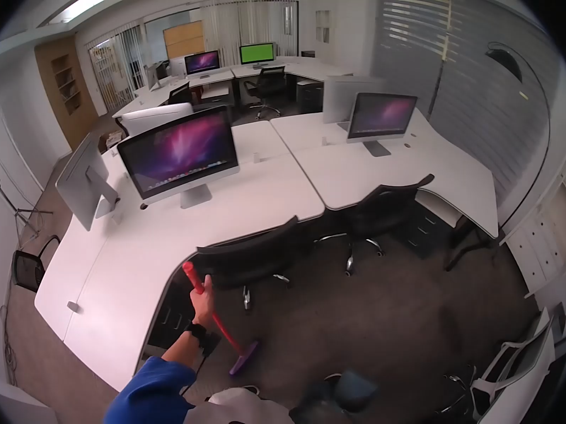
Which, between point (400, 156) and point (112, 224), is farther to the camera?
point (400, 156)

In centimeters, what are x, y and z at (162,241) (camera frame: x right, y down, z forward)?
(-55.8, 13.5, 89.1)

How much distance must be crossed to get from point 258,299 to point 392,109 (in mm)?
1549

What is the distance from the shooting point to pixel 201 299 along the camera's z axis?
1.626ft

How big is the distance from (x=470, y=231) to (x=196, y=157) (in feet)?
7.890

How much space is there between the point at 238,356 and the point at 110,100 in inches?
282.09

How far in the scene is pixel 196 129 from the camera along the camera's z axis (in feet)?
2.790

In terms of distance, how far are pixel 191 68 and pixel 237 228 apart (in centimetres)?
321.4

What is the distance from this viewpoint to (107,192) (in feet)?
3.339

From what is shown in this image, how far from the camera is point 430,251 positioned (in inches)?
56.91

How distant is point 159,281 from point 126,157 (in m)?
0.567

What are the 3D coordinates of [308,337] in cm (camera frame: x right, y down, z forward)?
(18.1, 85.6, 130.9)

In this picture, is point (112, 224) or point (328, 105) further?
point (328, 105)

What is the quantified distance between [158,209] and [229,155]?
47.9 cm

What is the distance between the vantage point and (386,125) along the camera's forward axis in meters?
1.170

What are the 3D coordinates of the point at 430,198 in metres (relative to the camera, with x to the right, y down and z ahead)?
(0.983, -0.099, 1.211)

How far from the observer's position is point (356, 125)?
3.745ft

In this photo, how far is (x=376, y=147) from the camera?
134.8cm

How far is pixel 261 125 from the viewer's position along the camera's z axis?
147.4cm

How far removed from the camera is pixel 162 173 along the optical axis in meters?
0.906

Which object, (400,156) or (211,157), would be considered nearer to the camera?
(211,157)
